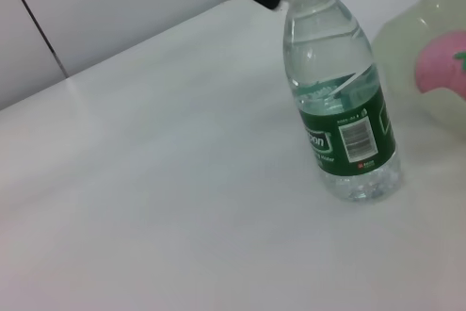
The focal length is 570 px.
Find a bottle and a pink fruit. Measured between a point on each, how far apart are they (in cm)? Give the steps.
Bottle: pixel (329, 60), depth ≈ 36.8 cm
Pink fruit: pixel (462, 61), depth ≈ 44.2 cm
Gap in the image plane ≈ 11.2 cm
Depth gap = 44.2 - 36.8 = 7.4 cm
Total distance = √(gap in the image plane² + depth gap²) = √(11.2² + 7.4²) = 13.4 cm
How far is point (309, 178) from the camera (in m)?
0.47
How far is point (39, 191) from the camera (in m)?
0.59
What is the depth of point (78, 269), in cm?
46.2
